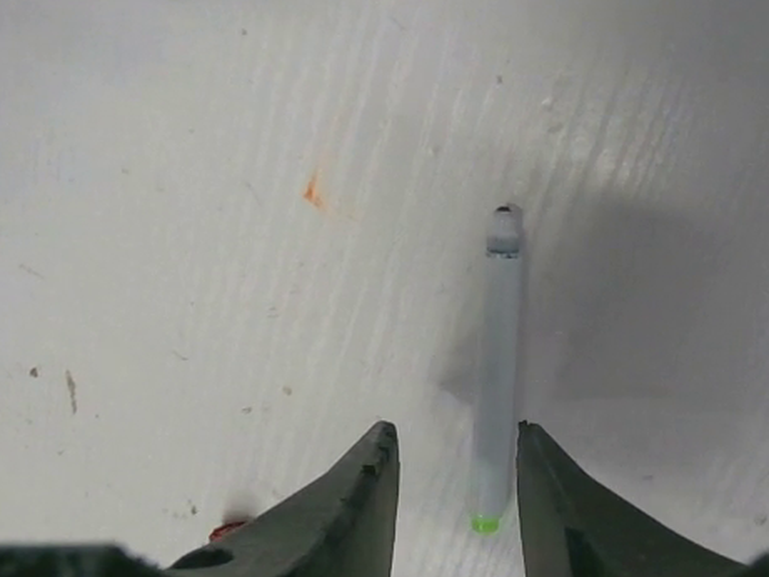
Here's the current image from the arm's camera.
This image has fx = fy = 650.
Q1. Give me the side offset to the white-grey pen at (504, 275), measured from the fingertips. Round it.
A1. Looks like 1 centimeter right.

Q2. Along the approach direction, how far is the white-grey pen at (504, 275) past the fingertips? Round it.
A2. 3 centimeters ahead.

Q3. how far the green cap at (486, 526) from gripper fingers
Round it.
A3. approx 4 centimeters

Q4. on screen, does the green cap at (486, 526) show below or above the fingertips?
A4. The green cap at (486, 526) appears below the fingertips in the image.

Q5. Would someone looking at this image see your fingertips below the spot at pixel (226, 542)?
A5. No.

